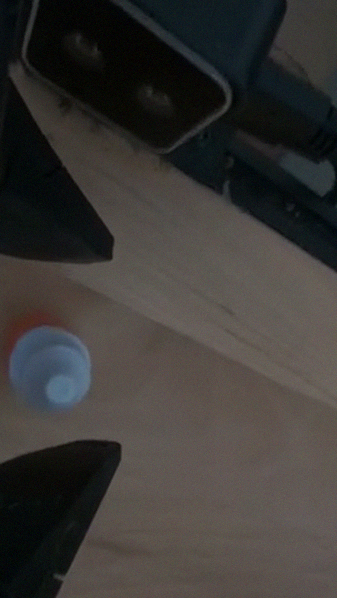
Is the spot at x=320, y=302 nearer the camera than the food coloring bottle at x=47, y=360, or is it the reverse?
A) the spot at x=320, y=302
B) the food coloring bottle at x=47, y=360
B) the food coloring bottle at x=47, y=360
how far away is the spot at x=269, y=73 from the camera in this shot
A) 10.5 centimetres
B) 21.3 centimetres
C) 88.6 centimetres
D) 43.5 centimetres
A) 10.5 centimetres
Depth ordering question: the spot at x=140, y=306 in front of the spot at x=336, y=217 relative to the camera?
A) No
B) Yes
B) Yes
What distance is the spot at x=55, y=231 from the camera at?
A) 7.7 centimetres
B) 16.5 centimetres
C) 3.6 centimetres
A) 7.7 centimetres
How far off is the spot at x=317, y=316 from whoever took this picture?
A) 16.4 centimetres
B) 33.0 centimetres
A) 16.4 centimetres
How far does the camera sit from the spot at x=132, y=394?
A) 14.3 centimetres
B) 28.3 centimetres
A) 14.3 centimetres
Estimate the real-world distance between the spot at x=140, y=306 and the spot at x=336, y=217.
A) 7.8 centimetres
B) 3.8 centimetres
A) 7.8 centimetres
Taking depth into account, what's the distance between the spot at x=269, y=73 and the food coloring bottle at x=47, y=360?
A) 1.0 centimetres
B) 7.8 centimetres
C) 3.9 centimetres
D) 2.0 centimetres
B) 7.8 centimetres
